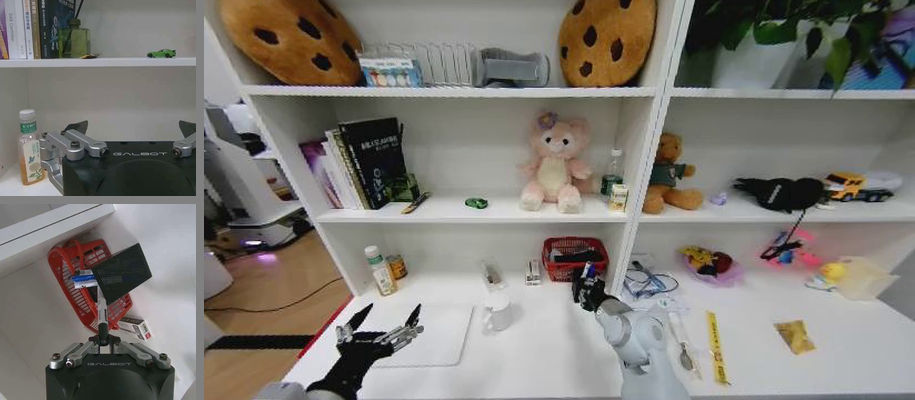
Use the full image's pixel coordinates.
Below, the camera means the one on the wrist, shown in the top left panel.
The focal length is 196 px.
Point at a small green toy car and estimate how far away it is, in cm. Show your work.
Location: (161, 53)
Opposite edges: (147, 53), (176, 53)
Size in the image = 176 - 147 = 29 px
Physical size: about 8.3 cm
Distance = focal length * physical size / size in the image = 196 * 8.3 / 29 = 56.1 cm
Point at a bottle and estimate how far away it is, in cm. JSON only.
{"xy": [30, 147], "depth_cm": 52.2}
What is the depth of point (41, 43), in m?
0.53
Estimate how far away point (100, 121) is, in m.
0.75
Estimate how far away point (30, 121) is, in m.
0.53
